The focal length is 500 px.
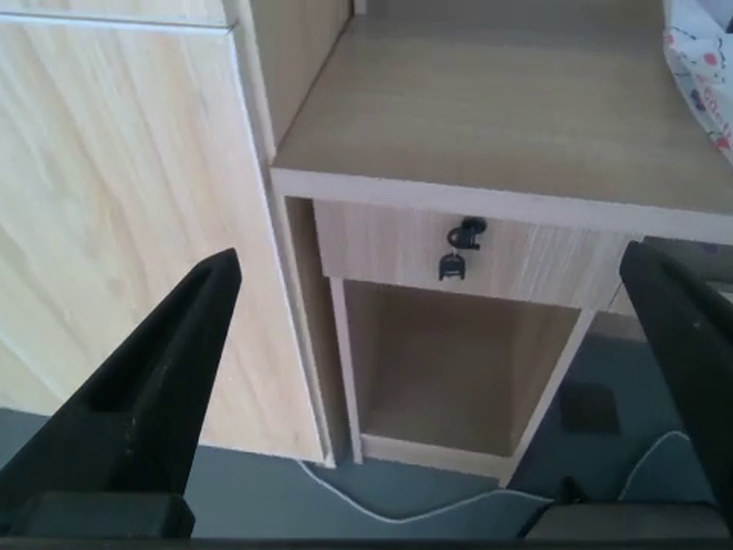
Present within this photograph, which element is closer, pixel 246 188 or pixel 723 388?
pixel 723 388

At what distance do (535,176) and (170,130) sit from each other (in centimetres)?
29.8

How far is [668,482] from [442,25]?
88.0 centimetres

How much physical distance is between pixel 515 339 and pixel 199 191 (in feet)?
2.267

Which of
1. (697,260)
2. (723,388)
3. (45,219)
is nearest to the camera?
(723,388)

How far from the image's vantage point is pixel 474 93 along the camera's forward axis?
48.8cm

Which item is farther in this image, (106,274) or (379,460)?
(379,460)

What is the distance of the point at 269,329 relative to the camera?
587 millimetres

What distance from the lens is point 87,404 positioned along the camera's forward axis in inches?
3.25

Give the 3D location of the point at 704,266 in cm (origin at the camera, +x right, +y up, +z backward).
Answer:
(31.5, 0.7, -44.9)

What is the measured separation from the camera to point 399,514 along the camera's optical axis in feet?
2.921

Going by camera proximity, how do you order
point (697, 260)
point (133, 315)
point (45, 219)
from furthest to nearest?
1. point (133, 315)
2. point (45, 219)
3. point (697, 260)

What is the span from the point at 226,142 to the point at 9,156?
0.694 ft

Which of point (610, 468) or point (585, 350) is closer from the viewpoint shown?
point (610, 468)

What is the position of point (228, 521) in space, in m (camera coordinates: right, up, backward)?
(-0.247, -0.443, -0.882)

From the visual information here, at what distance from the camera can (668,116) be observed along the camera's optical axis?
0.459m

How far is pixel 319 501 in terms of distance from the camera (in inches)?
35.49

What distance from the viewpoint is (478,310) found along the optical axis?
3.324 ft

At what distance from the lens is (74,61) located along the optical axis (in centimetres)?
37.5

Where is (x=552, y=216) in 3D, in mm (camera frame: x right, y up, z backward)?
(150, 46, -396)

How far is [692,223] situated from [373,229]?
261 millimetres

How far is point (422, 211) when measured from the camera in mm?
431

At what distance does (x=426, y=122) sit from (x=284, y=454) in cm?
64.1
